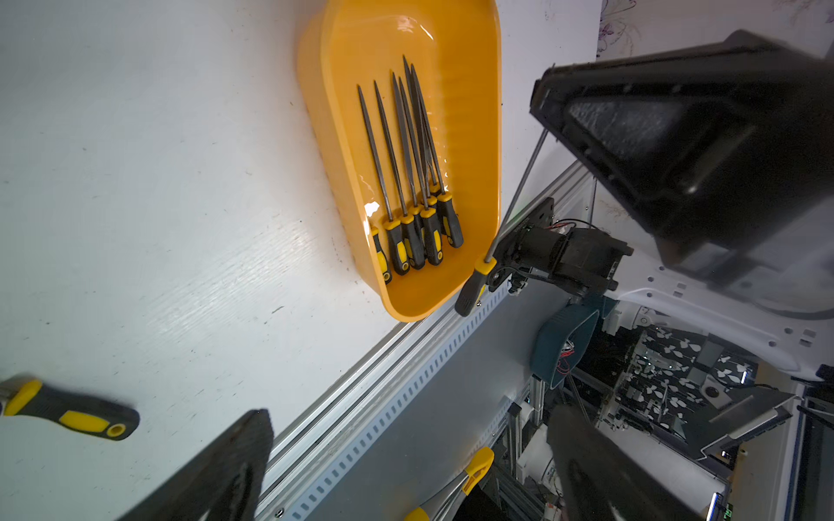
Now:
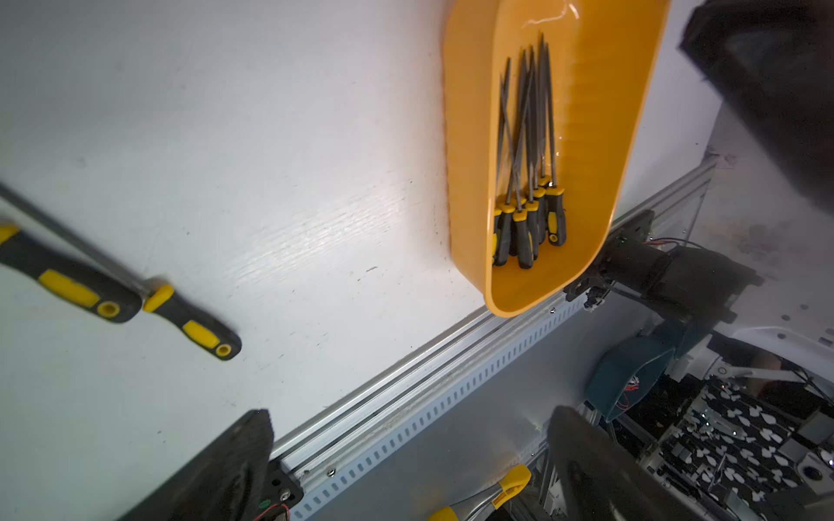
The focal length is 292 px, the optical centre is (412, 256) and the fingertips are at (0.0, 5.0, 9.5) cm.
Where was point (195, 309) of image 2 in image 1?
[73, 397]
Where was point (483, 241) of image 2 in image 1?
[371, 261]
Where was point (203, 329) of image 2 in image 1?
[85, 416]
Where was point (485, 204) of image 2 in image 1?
[363, 230]
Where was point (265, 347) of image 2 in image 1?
[171, 413]
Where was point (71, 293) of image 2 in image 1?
out of view
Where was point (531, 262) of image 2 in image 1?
[436, 266]
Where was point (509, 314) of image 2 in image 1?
[417, 317]
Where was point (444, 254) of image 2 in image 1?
[354, 278]
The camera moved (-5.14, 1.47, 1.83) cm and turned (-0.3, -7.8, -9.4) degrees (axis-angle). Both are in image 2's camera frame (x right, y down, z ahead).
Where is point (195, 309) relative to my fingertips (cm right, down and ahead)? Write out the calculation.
In image 1: (73, 397)
Lens distortion: small
Without the rotation = (73, 397) rotated by (0.3, 7.8, 9.4) degrees = (140, 330)
Disparity in x = 140 - 195 = -55 px
Pixels from centre = 140 - 412 = -272 px
Depth = (focal length * move right - pixels from centre * move ahead) / disparity = (292 * (-5.14) - (-272) * 1.83) / (-55) = (-1500.88 - (-497.76)) / (-55) = -1003.12 / (-55) = 18.2 cm
Right of the camera ~ -13.6 cm
Down from the camera ~ 3.1 cm
From the fingertips = (right, down, depth) - fingertips = (-13.6, 3.1, 18.2) - (0.0, 5.0, 9.5) = (-13.6, -1.9, 8.7) cm
Is that point where the fingertips would close? no
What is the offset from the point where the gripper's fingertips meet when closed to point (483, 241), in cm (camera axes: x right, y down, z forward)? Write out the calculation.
In image 1: (371, 261)
Lens distortion: small
Without the rotation = (371, 261) rotated by (0.3, 7.8, 9.4) degrees = (411, 256)
Disparity in x = 411 - 483 = -72 px
Pixels from centre = 411 - 412 = -1 px
Depth = (focal length * move right - pixels from centre * move ahead) / disparity = (292 * (-5.14) - (-1) * 1.83) / (-72) = (-1500.88 - (-1.83)) / (-72) = -1499.05 / (-72) = 20.8 cm
Right of the camera = (x - centre x) * depth / focal length = (483 - 412) * 20.8 / 292 = 5.1 cm
Down from the camera = (y - centre y) * depth / focal length = (241 - 256) * 20.8 / 292 = -1.1 cm
From the fingertips = (right, down, depth) - fingertips = (5.1, -1.1, 20.8) - (0.0, 5.0, 9.5) = (5.1, -6.1, 11.3) cm
Is that point where the fingertips would close? no
